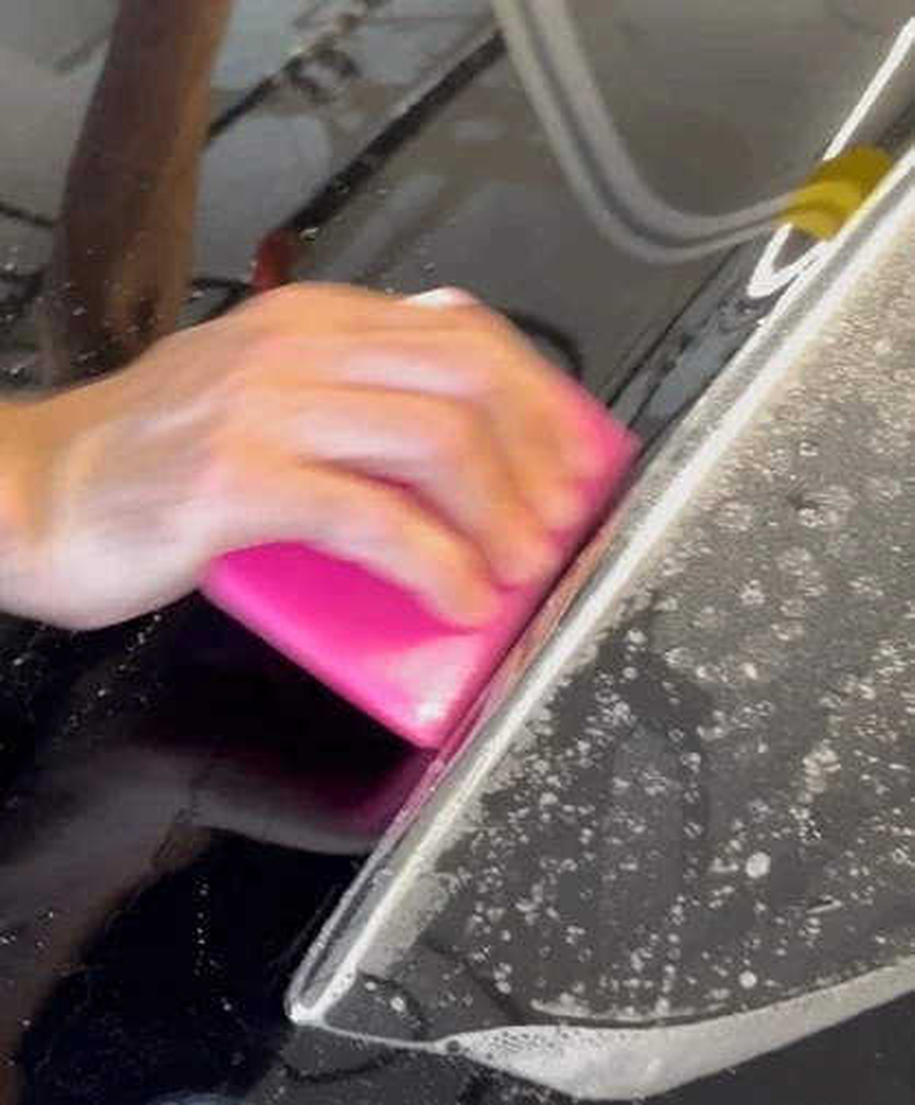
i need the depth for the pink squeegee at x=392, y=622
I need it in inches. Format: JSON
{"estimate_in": 25.5}
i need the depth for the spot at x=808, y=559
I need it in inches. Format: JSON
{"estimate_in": 26.0}
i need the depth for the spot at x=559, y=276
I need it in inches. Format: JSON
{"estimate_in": 28.4}
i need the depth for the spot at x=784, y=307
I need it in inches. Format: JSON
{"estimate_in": 27.8}
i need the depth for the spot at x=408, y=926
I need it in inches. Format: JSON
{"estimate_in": 23.7}
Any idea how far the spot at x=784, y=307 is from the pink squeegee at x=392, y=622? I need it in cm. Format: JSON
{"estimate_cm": 16.6}
